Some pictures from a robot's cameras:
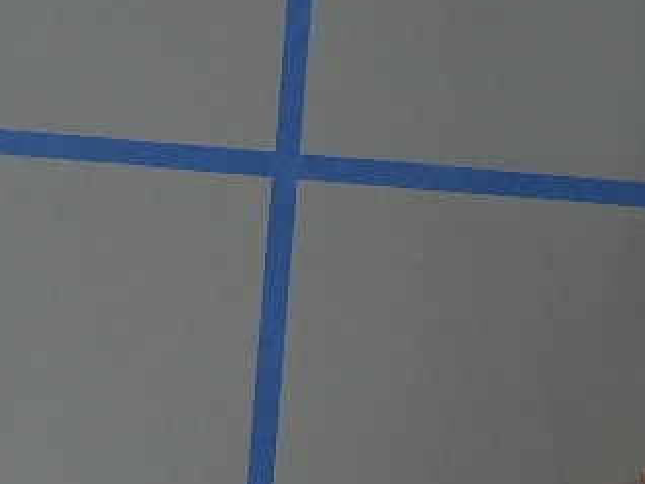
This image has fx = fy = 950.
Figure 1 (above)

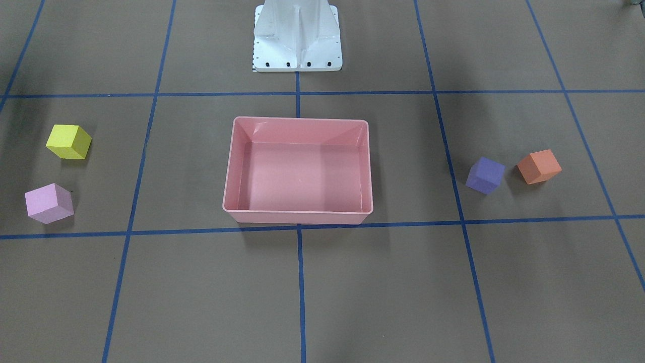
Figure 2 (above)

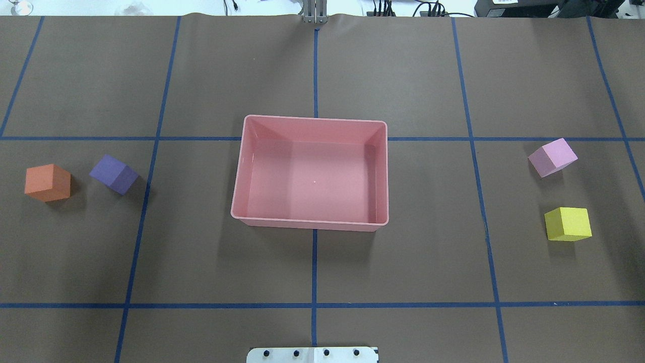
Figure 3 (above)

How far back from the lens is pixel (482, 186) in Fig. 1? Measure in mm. Its depth is about 379 millimeters.
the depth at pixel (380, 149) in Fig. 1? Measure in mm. The camera is 378 millimeters from pixel (380, 149) in Fig. 1.
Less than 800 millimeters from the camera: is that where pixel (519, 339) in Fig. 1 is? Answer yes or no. yes
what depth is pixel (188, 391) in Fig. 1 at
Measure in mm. Close to 363 millimeters.
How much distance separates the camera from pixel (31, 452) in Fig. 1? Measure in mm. 356 millimeters.
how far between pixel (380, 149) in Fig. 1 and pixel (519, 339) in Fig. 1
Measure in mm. roughly 92 millimeters
